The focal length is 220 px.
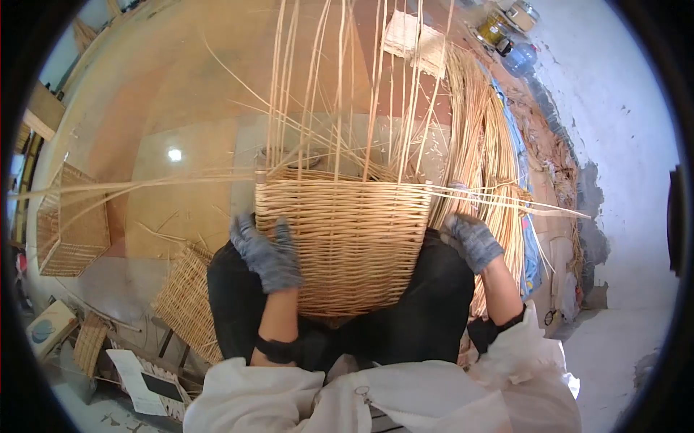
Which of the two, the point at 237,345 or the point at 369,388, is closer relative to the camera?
the point at 369,388

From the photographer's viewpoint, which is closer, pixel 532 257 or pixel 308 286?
pixel 308 286

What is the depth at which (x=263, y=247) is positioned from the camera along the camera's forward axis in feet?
0.97

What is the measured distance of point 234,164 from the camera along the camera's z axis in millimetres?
748

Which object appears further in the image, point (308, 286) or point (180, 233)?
point (180, 233)

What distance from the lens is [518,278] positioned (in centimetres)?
75.3

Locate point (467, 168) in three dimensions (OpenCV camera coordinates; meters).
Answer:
(0.507, -0.225, 0.807)

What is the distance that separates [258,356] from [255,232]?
0.18 m

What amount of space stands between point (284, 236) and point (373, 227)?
6.42 inches

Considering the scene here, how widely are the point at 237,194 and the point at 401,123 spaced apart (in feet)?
2.37

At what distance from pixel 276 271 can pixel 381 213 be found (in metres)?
0.21

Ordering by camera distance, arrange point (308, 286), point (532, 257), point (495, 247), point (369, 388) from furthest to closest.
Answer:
1. point (532, 257)
2. point (308, 286)
3. point (495, 247)
4. point (369, 388)

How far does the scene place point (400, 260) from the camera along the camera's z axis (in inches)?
17.21

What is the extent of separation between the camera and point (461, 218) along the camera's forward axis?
33.1 centimetres

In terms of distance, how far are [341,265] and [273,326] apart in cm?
17.9

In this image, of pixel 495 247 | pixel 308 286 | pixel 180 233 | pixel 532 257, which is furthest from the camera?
pixel 532 257

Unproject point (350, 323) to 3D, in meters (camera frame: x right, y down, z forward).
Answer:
(0.012, 0.239, 0.492)

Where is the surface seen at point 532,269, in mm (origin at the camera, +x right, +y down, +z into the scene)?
(902, 226, 772)

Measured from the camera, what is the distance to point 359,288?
0.44m

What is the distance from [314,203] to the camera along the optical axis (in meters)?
0.37

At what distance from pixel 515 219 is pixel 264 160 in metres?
1.05

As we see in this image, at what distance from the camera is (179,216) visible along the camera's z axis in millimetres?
665

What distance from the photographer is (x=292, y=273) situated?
306 millimetres
